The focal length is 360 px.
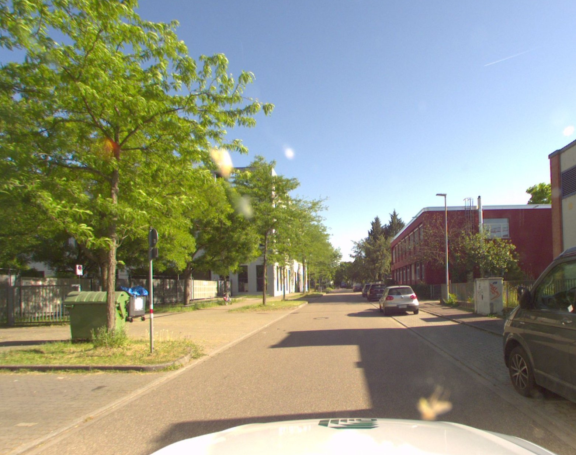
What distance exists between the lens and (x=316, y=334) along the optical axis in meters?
10.9

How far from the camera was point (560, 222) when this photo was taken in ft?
39.8

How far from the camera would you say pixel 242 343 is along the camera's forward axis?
10.1 m

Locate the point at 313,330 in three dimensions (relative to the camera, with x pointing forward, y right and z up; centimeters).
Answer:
(1180, 88, -346)

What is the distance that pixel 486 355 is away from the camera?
22.0ft

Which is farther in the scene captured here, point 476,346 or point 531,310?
point 476,346

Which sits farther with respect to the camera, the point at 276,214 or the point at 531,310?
the point at 276,214

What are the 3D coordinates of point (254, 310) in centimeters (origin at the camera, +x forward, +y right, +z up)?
(2317, -209, -532)

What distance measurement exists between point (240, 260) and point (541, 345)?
30.7 m

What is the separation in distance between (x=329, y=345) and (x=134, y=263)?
84.7ft

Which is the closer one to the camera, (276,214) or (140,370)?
(140,370)

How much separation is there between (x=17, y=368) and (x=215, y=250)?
65.9ft

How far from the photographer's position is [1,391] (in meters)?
6.08

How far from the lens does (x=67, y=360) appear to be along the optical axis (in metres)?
7.92

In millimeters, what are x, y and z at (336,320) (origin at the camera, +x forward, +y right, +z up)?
(15420, 2204, -4062)

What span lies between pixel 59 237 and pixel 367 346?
20622mm

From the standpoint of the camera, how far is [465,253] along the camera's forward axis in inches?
1281

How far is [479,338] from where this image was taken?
28.9 feet

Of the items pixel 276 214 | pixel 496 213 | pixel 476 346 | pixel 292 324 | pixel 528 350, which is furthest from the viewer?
pixel 496 213

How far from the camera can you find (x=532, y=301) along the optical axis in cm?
411

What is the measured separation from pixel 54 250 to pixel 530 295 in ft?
101

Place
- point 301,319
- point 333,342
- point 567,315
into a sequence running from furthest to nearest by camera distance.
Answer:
point 301,319 > point 333,342 > point 567,315

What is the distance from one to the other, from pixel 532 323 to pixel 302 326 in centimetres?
1015
